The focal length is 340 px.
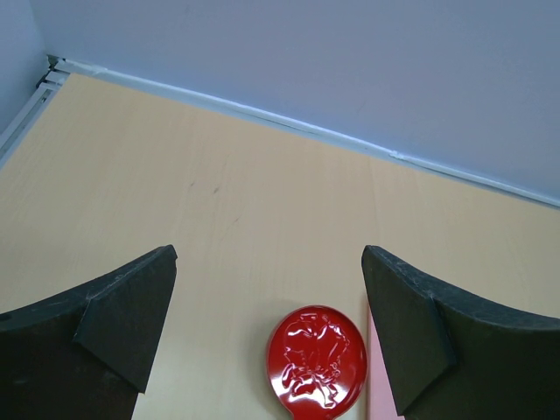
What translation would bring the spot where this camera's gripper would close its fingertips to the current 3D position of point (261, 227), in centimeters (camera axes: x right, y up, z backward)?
(-2.3, 0.0, -31.6)

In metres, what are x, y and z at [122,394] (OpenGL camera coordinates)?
(-0.047, -0.053, -0.100)

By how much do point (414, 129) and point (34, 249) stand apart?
592mm

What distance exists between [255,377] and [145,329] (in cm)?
27.7

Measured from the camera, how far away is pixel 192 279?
0.398 meters

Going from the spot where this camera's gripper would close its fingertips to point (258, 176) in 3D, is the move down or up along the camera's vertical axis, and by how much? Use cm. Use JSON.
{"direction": "up", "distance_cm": 7.4}

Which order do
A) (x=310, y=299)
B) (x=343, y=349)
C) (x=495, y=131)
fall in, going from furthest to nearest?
(x=495, y=131) → (x=310, y=299) → (x=343, y=349)

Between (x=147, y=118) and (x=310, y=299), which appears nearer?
(x=310, y=299)

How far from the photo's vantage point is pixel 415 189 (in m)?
0.603

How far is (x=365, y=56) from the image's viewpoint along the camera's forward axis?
0.507 m

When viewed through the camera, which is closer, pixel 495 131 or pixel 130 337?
pixel 130 337

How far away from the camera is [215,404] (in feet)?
1.102

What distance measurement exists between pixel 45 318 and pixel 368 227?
48.6cm

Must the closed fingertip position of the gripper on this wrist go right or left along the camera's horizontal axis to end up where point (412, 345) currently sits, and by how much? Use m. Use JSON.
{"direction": "right", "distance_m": 0.043}

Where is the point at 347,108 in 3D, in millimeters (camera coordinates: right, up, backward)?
(112, 183, -585)

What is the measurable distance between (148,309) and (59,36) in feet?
1.911

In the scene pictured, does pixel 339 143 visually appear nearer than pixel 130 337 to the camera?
No

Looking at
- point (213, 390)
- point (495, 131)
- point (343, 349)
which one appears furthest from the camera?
point (495, 131)

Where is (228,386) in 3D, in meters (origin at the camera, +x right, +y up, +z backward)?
(-0.055, -0.175, -0.348)

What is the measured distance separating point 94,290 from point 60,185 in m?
0.392

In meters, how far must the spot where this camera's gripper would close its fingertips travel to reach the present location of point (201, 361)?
0.257

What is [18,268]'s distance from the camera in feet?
1.153

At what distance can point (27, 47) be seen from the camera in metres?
0.496

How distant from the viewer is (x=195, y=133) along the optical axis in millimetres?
525

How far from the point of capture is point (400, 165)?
62.8 centimetres

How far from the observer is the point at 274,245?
45.6 centimetres

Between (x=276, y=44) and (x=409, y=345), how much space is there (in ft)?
1.639
